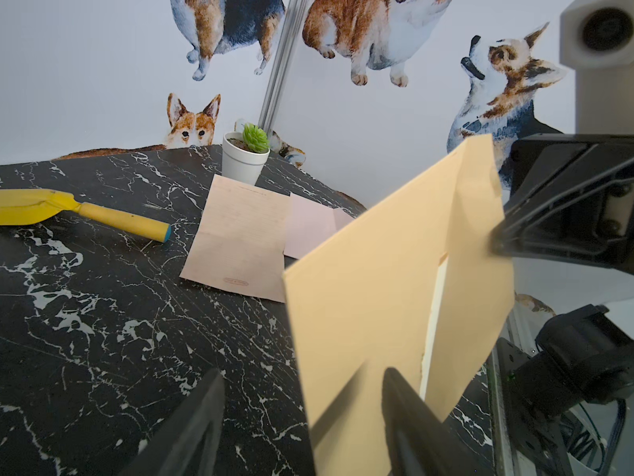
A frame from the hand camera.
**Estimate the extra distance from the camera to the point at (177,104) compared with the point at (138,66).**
My estimate is 9.8 centimeters.

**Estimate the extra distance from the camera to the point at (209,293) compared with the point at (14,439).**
My estimate is 15.1 centimeters.

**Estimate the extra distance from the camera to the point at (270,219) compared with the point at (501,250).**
My estimate is 30.8 centimeters.

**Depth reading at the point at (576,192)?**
14.0 centimeters or so.

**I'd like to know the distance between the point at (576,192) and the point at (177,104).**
Roughly 63.9 centimeters in a straight line.

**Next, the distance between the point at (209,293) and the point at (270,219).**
I'd say 16.6 centimeters.

